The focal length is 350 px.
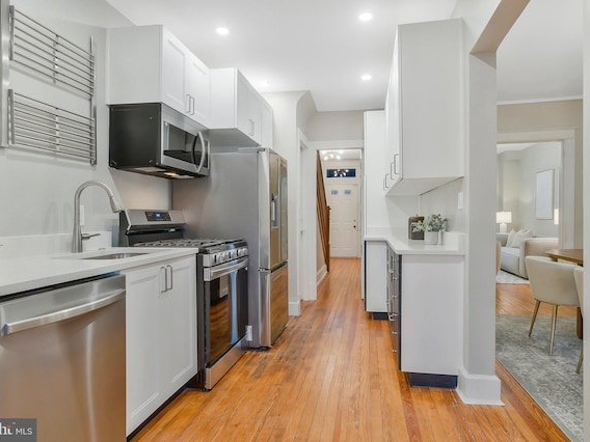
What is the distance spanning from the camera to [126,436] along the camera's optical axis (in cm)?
162

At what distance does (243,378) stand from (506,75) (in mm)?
4220

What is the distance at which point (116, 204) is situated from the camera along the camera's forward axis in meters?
2.04

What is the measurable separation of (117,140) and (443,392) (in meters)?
2.76

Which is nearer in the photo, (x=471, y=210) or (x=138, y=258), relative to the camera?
(x=138, y=258)

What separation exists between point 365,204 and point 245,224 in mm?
2025

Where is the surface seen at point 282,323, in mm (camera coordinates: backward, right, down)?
(-3415, -125, 985)

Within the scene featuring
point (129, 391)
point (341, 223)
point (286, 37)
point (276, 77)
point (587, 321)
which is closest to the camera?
point (587, 321)

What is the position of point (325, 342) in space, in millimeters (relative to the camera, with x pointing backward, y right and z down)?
(-3213, 278, 1107)

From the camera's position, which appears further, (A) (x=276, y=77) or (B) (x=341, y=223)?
(B) (x=341, y=223)

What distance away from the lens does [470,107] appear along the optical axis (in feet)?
7.25

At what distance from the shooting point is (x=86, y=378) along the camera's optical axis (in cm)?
138

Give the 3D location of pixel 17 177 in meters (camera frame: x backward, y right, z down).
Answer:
(-1.84, -1.43, -0.22)

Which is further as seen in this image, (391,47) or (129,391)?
(391,47)

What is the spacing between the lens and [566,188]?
492cm

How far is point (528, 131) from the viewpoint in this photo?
4887 millimetres

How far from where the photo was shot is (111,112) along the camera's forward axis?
2484mm

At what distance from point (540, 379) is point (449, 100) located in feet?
6.56

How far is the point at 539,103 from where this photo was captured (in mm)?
4855

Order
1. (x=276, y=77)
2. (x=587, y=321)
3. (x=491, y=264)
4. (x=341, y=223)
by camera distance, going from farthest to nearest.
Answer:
(x=341, y=223), (x=276, y=77), (x=491, y=264), (x=587, y=321)

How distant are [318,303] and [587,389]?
3696mm

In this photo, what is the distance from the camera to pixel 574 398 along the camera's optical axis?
213cm

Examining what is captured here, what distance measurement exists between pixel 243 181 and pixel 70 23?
1509mm
